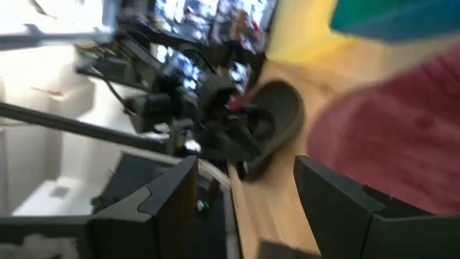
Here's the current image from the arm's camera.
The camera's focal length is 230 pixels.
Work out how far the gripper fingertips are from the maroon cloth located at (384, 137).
0.126 meters
